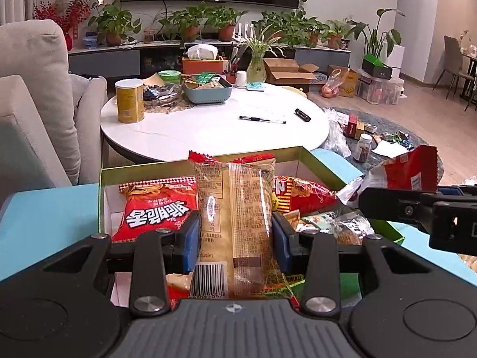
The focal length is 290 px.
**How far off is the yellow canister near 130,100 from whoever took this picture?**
It's roughly 80.0cm from the lens.

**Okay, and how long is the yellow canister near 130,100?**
Around 13.2cm long.

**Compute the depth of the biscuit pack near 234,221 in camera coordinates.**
14.1cm, roughly.

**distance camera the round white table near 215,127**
The camera is 83.8cm from the round white table near 215,127.

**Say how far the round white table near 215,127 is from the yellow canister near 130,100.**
I'd say 25.9cm.

